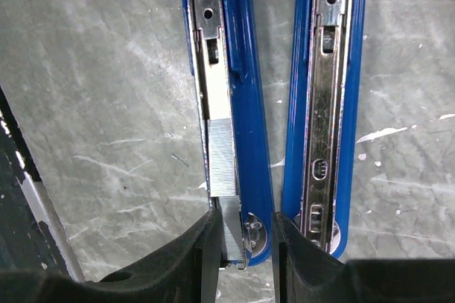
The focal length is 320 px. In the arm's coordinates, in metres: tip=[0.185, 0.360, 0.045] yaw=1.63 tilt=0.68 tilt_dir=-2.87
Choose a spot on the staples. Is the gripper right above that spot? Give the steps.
Staples: pixel (220, 160)
Spot straight below the gripper: (255, 204)
Error right in the picture ≈ -0.012 m
Error up in the picture ≈ 0.026 m
Picture right, in the arm's axes = (cos(yaw), sin(yaw)) = (cos(1.63), sin(1.63)) = (-0.059, 0.998)
Picture up, in the arm's axes = (-sin(yaw), cos(yaw)) = (-0.998, -0.059)
Move = error right · picture right + error up · picture up = -0.012 · (-0.059, 0.998) + 0.026 · (-0.998, -0.059) = (-0.025, -0.014) m
Goal = tip + move = (0.185, 0.360) + (-0.025, -0.014) = (0.160, 0.346) m
Length of the move = √((-0.025)² + (-0.014)²) = 0.029 m
Lined up (within 0.02 m)? 0.029 ≥ 0.02, so no
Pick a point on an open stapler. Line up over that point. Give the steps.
Open stapler: pixel (254, 112)
Spot straight below the gripper: (255, 204)
Error right in the picture ≈ -0.001 m
Error up in the picture ≈ 0.047 m
Picture right, in the arm's axes = (cos(yaw), sin(yaw)) = (cos(1.63), sin(1.63)) = (-0.059, 0.998)
Picture up, in the arm's axes = (-sin(yaw), cos(yaw)) = (-0.998, -0.059)
Move = error right · picture right + error up · picture up = -0.001 · (-0.059, 0.998) + 0.047 · (-0.998, -0.059) = (-0.047, -0.004) m
Goal = tip + move = (0.185, 0.360) + (-0.047, -0.004) = (0.138, 0.356) m
Length of the move = √((-0.047)² + (-0.004)²) = 0.047 m
Lined up before the move (within 0.02 m)? 0.047 ≥ 0.02, so no
